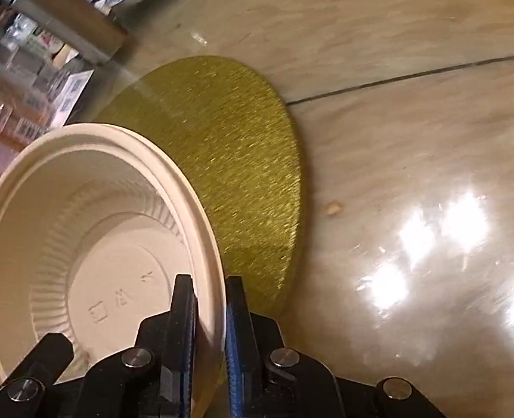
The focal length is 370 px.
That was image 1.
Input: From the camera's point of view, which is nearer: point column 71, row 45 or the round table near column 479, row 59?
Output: The round table near column 479, row 59.
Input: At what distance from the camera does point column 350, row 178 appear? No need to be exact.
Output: 0.21 m.
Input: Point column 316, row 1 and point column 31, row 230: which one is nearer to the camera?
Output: Point column 31, row 230.
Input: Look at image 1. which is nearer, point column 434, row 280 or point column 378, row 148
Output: Point column 434, row 280.
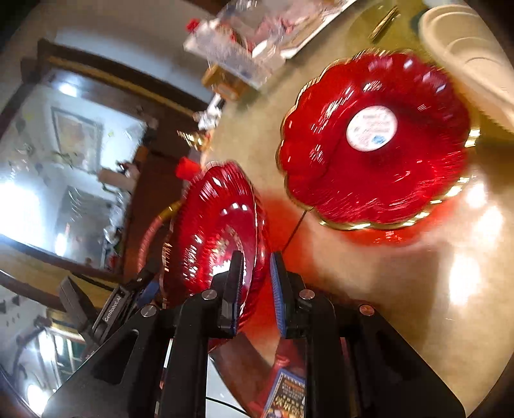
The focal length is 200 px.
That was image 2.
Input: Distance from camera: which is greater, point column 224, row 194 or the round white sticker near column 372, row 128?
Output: Point column 224, row 194.
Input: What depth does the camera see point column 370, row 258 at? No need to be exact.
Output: 0.13 m.
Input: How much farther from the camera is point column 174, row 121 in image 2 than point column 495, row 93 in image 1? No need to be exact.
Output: 1.09 m.
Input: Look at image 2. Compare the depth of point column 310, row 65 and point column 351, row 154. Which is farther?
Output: Point column 310, row 65.
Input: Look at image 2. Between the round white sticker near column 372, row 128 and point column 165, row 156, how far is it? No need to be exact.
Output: 1.26 m.
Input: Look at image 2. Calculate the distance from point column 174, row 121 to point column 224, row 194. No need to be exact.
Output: 1.33 m.
